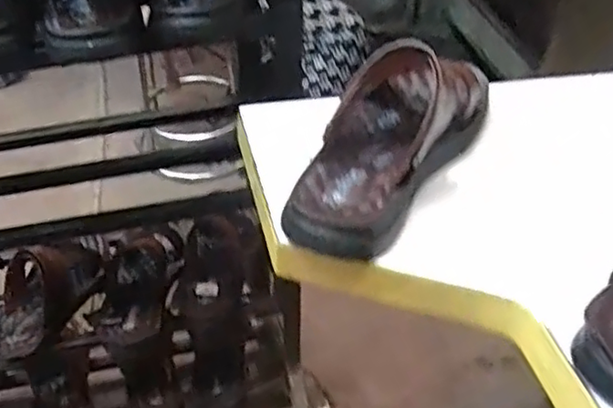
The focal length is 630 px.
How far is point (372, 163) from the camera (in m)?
0.471
